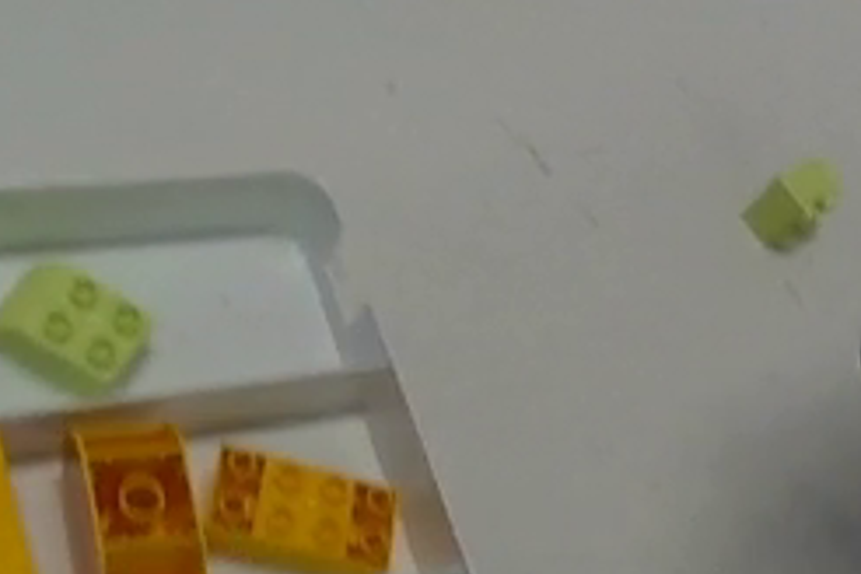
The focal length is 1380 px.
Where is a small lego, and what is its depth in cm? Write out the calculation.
Location: (785, 204)
Edge pixels: (761, 238), (832, 166)
Size in the image = √((832 - 761)² + (238 - 166)²) = 101 px
Real size ≈ 4.6 cm
Depth = focal length × real size / size in the image = 1380 × 4.6 / 101 = 62.9 cm
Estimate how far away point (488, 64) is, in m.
0.615
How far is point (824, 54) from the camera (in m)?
0.723
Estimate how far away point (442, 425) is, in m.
0.521
